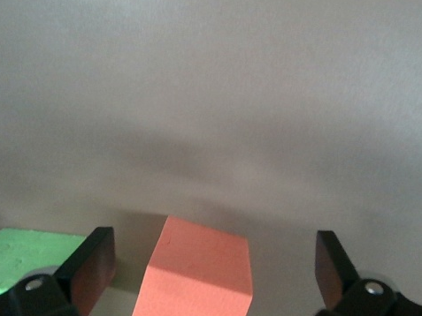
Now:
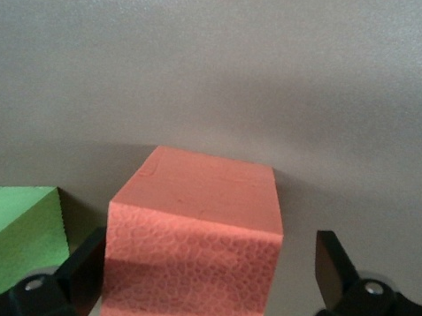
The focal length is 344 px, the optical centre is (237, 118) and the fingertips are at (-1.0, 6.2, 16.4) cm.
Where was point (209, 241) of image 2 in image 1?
[208, 299]
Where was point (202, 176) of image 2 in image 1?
[201, 246]
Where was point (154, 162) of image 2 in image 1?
[168, 232]
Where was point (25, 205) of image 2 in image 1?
[67, 252]
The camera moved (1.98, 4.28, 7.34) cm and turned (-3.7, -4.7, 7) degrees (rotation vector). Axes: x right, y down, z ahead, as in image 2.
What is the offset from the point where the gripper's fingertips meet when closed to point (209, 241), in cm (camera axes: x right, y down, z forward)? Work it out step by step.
Match in image 1: (208, 299)
Lens distortion: small
Corrected for the turn = (208, 299) rotated by (3.7, 4.7, -7) degrees = (257, 272)
Shift in x = 257 − 209 = 48 px
Pixels from centre = 257 − 237 = 20 px
Depth = (focal length × move right − pixels from centre × move ahead) / shift = (344 × 1.98 − 20 × 7.34) / 48 = (681.12 − 146.8) / 48 = 534.32 / 48 = 11.1 cm
Right of the camera = (x − centre x) × depth / focal length = (209 − 237) × 11.1 / 344 = -0.9 cm
Down from the camera = (y − centre y) × depth / focal length = (241 − 118) × 11.1 / 344 = 4.0 cm
Offset = (right, down, depth) − fingertips = (-0.9, 4.0, 11.1) − (-1.0, 6.2, 16.4) = (0.1, -2.2, -5.3) cm
If I closed now, would that point be between the fingertips? no
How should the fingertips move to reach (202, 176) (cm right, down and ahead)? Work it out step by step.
Match in image 1: (201, 246)
Lens distortion: small
Corrected for the turn = (201, 246) rotated by (3.7, 4.7, -7) degrees = (244, 223)
Shift in y = 223 − 176 = 47 px
Pixels from centre = 223 − 118 = 105 px
Depth = (focal length × move down − pixels from centre × move ahead) / shift = (344 × 4.28 − 105 × 7.34) / 47 = (1472.32 − 770.7) / 47 = 701.62 / 47 = 14.9 cm
Right of the camera = (x − centre x) × depth / focal length = (202 − 237) × 14.9 / 344 = -1.5 cm
Down from the camera = (y − centre y) × depth / focal length = (176 − 118) × 14.9 / 344 = 2.5 cm
Offset = (right, down, depth) − fingertips = (-1.5, 2.5, 14.9) − (-1.0, 6.2, 16.4) = (-0.5, -3.7, -1.5) cm
If I closed now, would that point be between the fingertips? no
